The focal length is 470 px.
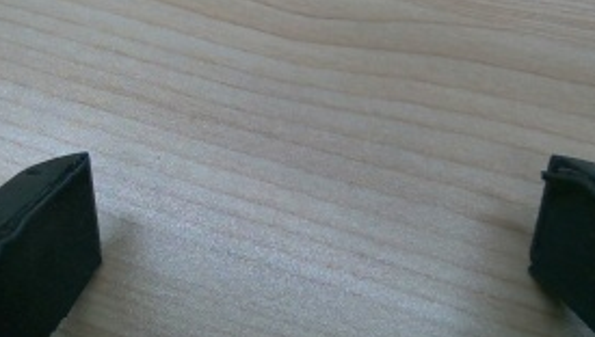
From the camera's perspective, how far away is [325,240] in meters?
0.100

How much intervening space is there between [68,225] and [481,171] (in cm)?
8.5

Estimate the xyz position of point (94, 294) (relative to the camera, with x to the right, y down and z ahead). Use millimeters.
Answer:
(-41, 25, 94)

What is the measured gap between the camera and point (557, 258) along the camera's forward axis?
0.079 m

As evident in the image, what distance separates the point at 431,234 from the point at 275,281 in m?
0.034

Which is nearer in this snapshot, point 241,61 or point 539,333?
point 539,333

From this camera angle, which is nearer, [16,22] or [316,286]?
[316,286]

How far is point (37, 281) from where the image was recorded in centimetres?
6.7

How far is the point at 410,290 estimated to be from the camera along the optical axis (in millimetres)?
97

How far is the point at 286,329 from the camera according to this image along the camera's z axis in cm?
9.3

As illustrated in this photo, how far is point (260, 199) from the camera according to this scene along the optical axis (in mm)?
103

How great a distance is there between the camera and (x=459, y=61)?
120 millimetres

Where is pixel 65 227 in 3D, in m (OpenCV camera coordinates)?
(-0.037, 0.009, 0.073)

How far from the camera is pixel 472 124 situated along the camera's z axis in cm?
11.3

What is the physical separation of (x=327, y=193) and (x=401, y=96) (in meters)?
0.031

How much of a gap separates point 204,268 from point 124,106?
4.5 cm

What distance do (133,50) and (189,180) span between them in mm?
40

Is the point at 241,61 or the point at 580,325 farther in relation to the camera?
the point at 241,61

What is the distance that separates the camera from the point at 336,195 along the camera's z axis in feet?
0.342

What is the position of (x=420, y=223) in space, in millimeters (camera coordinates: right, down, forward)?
(26, 12, 103)

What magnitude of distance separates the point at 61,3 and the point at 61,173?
0.073m
